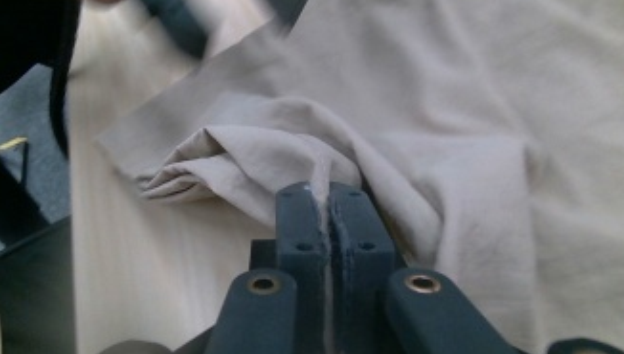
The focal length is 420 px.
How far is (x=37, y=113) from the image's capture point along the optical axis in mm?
1501

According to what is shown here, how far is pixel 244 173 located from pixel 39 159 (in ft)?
4.836

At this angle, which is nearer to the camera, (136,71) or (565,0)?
(565,0)

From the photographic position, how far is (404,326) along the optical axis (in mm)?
64

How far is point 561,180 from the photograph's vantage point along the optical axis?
175 mm

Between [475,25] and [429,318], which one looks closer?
[429,318]

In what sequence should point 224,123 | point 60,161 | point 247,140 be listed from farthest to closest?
point 60,161, point 224,123, point 247,140

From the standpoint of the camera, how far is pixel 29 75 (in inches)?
65.64

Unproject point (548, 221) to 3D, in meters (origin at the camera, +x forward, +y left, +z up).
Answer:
(0.164, -0.089, -0.017)

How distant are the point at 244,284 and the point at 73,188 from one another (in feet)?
0.689

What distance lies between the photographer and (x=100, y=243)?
0.206 meters

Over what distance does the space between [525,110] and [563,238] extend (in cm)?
6.8

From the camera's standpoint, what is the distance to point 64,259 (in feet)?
0.945

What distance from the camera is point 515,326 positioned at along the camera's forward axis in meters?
0.130

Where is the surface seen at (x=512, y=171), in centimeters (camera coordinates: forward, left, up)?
(17.3, -7.9, 0.2)

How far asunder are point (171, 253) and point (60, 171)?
4.371ft

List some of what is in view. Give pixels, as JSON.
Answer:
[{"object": "pinched ridge", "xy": [318, 173]}]

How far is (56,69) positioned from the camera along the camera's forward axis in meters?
0.320
